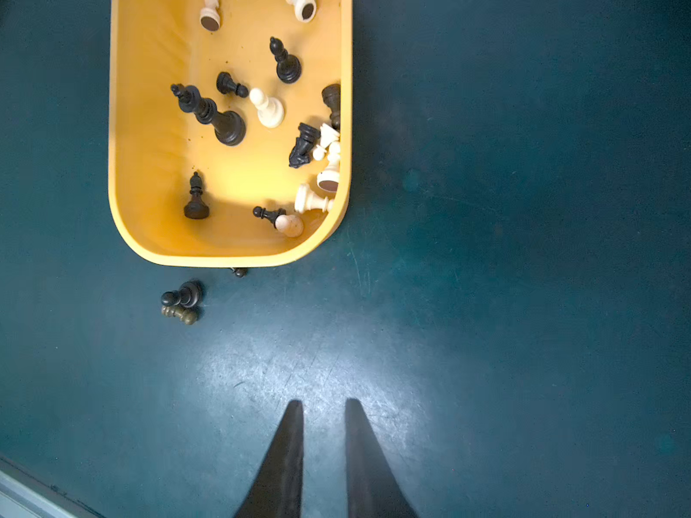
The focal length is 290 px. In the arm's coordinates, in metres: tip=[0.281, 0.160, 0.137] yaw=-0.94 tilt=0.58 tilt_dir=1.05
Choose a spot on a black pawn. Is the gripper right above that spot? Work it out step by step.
Black pawn: at (287, 69)
Going straight down, the gripper lands at: (359, 338)
Offset right in the picture ≈ -0.051 m
Offset up in the picture ≈ 0.193 m
Picture right, in the arm's axes = (cos(yaw), sin(yaw)) = (cos(-0.94), sin(-0.94)) = (0.590, -0.808)
Picture up, in the arm's axes = (-sin(yaw), cos(yaw)) = (0.808, 0.590)
Move = offset right × picture right + offset up × picture up = -0.051 × (0.590, -0.808) + 0.193 × (0.808, 0.590) = (0.126, 0.155) m
New position = tip + move = (0.281, 0.160) + (0.126, 0.155) = (0.407, 0.315) m
Distance to move = √(0.126² + 0.155²) = 0.200 m
Lined up (within 0.02 m)? 0.200 ≥ 0.02, so no
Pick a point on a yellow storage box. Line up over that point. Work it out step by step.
Yellow storage box: at (163, 49)
Going straight down, the gripper lands at: (359, 338)
Offset right in the picture ≈ -0.148 m
Offset up in the picture ≈ 0.211 m
Picture right, in the arm's axes = (cos(yaw), sin(yaw)) = (cos(-0.94), sin(-0.94)) = (0.590, -0.808)
Picture up, in the arm's axes = (-sin(yaw), cos(yaw)) = (0.808, 0.590)
Move = offset right × picture right + offset up × picture up = -0.148 × (0.590, -0.808) + 0.211 × (0.808, 0.590) = (0.083, 0.244) m
New position = tip + move = (0.281, 0.160) + (0.083, 0.244) = (0.364, 0.404) m
Distance to move = √(0.083² + 0.244²) = 0.258 m
Lined up before moving (within 0.02 m)? 0.258 ≥ 0.02, so no
